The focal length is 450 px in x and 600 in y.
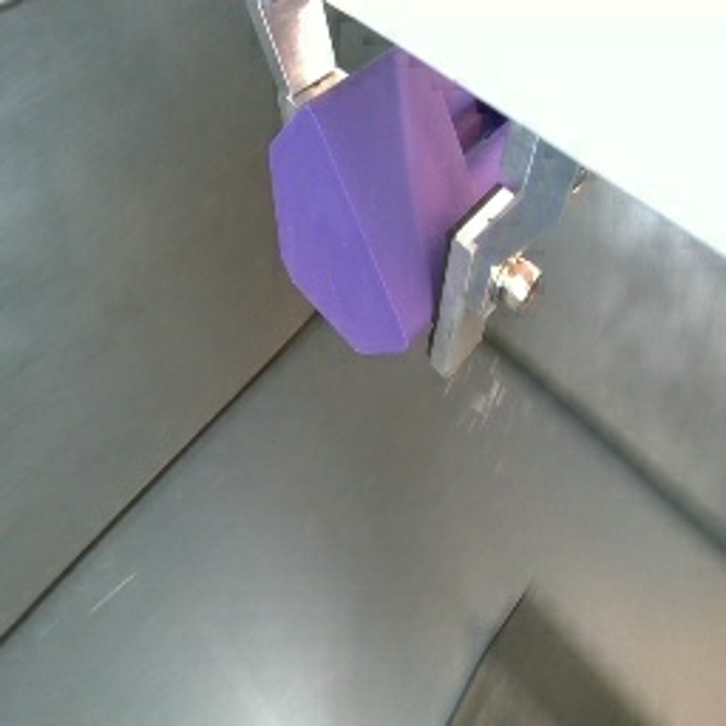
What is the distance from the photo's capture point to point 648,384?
0.297 meters

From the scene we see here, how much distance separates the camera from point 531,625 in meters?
0.237

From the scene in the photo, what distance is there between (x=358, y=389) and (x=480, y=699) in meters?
0.167

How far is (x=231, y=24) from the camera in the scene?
29.8 centimetres

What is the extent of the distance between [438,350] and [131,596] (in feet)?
0.773

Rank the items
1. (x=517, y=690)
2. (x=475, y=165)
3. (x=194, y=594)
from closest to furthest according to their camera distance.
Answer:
1. (x=475, y=165)
2. (x=517, y=690)
3. (x=194, y=594)

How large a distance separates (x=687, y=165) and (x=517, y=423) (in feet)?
0.918

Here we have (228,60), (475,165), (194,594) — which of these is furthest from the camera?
(228,60)

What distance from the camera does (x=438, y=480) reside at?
30.4 centimetres

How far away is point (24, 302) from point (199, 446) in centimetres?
12.2

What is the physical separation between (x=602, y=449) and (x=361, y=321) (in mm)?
255

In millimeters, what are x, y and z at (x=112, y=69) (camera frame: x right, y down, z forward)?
(-145, -133, 262)

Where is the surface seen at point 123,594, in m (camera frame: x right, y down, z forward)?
(-0.142, 0.105, 0.269)

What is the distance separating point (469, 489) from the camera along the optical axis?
301 mm

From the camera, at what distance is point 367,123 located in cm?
12.2

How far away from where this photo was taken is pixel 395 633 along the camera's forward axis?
263mm

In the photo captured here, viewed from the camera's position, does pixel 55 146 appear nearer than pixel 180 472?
Yes

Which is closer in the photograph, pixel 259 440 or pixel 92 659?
pixel 92 659

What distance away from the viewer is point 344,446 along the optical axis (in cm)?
31.3

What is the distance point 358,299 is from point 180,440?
21.2 cm

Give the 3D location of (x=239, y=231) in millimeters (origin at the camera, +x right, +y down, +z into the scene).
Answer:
(-81, -71, 312)

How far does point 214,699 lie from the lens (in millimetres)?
247

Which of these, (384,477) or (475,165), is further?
(384,477)
